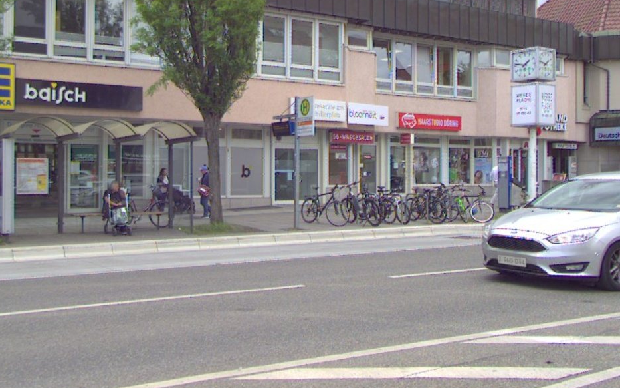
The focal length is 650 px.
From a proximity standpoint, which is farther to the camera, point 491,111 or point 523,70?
point 491,111

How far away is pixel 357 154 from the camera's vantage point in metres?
30.3

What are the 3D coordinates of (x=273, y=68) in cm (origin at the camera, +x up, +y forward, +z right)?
(443, 2389, -139)

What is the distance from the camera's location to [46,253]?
1228 cm

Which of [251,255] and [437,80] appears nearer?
[251,255]

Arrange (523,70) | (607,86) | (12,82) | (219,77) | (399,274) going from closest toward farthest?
(399,274)
(219,77)
(12,82)
(523,70)
(607,86)

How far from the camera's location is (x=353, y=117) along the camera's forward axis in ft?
85.1

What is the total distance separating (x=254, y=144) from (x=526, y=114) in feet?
31.3

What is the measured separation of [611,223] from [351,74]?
18.4m

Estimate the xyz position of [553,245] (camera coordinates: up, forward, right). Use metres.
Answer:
(-0.64, 9.09, 3.13)

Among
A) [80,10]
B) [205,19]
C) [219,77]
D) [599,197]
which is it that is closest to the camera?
[599,197]

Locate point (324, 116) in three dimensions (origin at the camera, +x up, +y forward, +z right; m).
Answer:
(2.83, 24.95, 0.49)

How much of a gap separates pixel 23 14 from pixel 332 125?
1262 cm

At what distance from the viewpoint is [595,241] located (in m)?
8.88

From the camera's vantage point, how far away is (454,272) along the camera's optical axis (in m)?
9.47

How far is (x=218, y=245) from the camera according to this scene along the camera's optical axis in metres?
13.4

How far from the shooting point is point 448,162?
33035mm

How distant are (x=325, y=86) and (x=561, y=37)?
15.1m

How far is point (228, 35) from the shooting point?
50.2 ft

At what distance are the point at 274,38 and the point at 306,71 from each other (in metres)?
3.22

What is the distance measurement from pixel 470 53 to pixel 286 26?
36.6ft

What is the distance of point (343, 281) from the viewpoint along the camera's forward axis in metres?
8.71

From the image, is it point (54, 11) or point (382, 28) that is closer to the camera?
point (54, 11)
